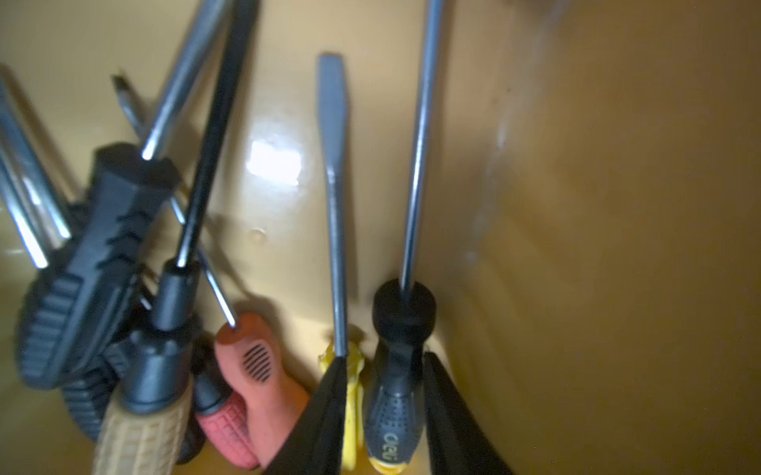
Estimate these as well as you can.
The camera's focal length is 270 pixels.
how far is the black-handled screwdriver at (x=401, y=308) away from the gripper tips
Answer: The black-handled screwdriver at (x=401, y=308) is 27 mm away.
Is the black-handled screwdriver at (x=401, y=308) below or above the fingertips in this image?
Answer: In the image, the black-handled screwdriver at (x=401, y=308) is above the fingertips.
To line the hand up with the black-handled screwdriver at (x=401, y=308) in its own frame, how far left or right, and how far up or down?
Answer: It's 7 mm right and 25 mm up in the gripper's frame.
